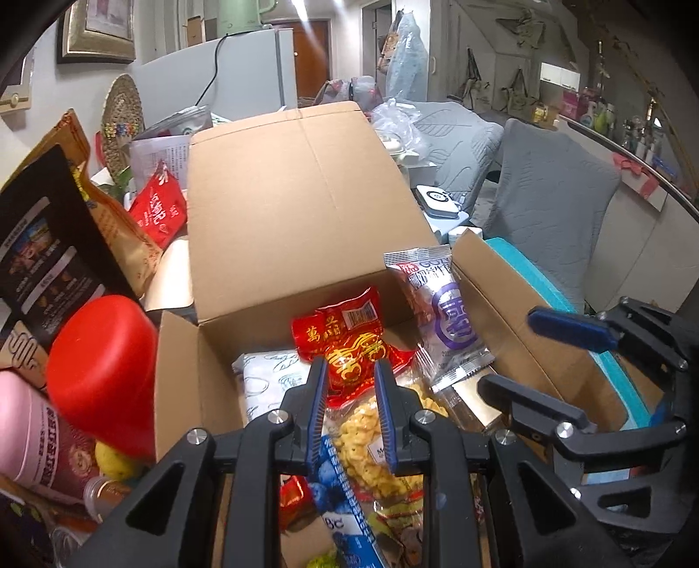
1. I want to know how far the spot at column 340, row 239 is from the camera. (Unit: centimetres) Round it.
23
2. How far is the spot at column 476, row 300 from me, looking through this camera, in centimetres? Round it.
22
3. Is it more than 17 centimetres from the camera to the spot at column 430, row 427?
No
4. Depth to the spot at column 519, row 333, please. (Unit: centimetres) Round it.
18
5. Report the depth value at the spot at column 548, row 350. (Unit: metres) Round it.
0.15
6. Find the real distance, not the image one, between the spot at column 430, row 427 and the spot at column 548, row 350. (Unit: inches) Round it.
6
